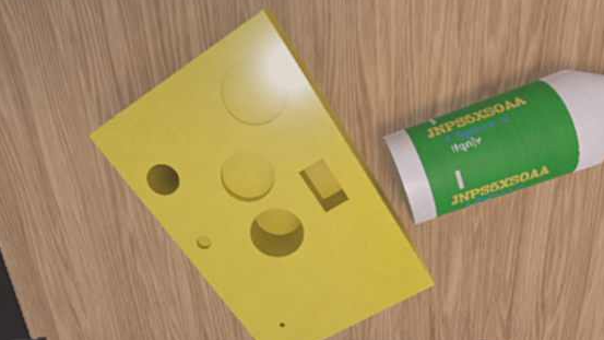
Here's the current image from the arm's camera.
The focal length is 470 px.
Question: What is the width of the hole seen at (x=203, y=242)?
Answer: 1.1 cm.

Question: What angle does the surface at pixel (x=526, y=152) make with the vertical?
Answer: 84 degrees.

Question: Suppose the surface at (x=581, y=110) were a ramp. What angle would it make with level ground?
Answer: 29 degrees.

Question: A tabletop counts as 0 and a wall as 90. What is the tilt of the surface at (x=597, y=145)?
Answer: 16 degrees.

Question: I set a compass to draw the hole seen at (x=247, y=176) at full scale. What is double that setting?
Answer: 3.5 cm.

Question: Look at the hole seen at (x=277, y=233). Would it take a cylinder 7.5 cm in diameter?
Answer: No.

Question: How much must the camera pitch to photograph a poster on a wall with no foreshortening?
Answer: 71 degrees.

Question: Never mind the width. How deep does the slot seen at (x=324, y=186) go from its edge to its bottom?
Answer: 2.3 cm.

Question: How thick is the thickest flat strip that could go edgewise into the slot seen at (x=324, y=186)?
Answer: 1.8 cm.

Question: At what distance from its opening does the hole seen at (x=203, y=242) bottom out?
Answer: 0.5 cm.

